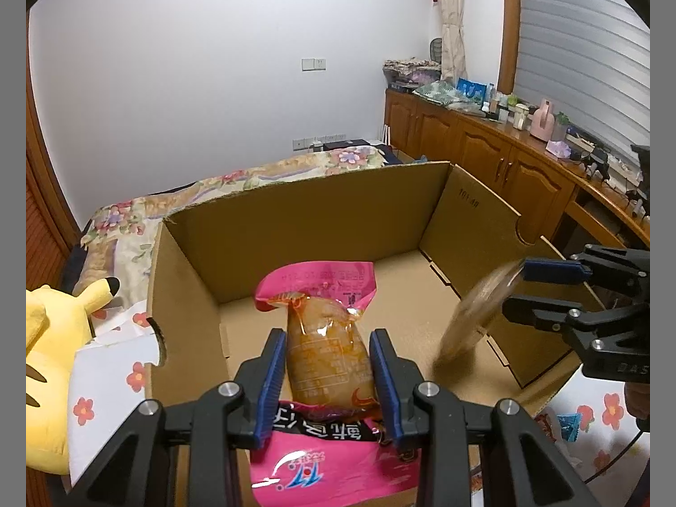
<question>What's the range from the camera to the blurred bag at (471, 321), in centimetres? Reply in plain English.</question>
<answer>16.6cm from the camera.</answer>
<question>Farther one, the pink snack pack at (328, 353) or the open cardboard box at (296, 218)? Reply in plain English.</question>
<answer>That's the open cardboard box.</answer>
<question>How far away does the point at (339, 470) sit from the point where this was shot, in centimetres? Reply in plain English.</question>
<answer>7.2cm or so.</answer>
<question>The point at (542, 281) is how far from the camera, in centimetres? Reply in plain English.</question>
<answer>About 16.8cm from the camera.</answer>
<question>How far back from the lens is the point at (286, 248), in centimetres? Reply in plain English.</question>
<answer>The depth is 27.3cm.</answer>
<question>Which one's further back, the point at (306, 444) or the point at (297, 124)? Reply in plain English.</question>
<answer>Looks like the point at (297, 124).</answer>
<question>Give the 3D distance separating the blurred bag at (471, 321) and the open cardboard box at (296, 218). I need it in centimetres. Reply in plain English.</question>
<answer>Just about 17.6cm.</answer>
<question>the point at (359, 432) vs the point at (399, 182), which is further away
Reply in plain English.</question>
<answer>The more distant is the point at (399, 182).</answer>
